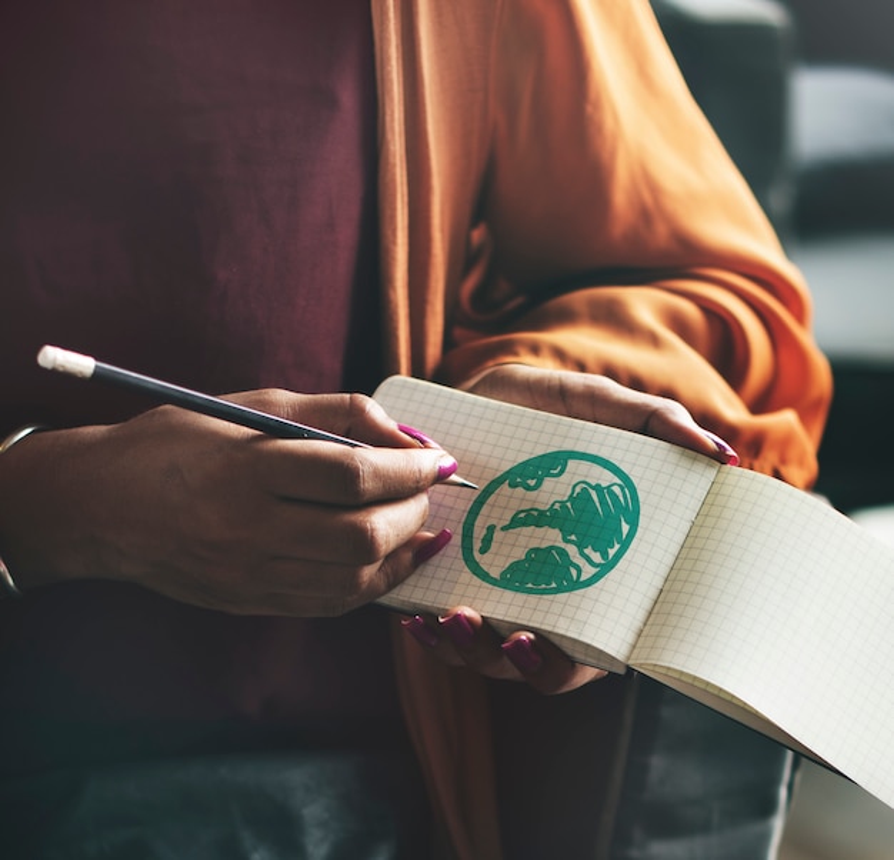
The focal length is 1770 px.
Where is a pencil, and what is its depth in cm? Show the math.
Pixel: (196, 402)
Edge pixels: (37, 355), (474, 487)
Span in pixels = sqrt((474 - 37)^2 + (487 - 355)^2) = 457 px
Actual span: about 16.7 cm
Distance = focal length * actual span / span in pixels = 1770 * 16.7 / 457 = 64.7 cm
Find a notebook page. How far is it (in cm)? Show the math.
Pixel: (550, 517)
Edge pixels: (376, 397), (664, 575)
Span in pixels = sqrt((664 - 376)^2 + (575 - 397)^2) = 339 px
Actual span: about 13.6 cm
Distance = focal length * actual span / span in pixels = 1770 * 13.6 / 339 = 71.0 cm
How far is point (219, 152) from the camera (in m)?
0.75
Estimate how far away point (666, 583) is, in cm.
70.0
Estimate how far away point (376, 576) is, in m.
0.71
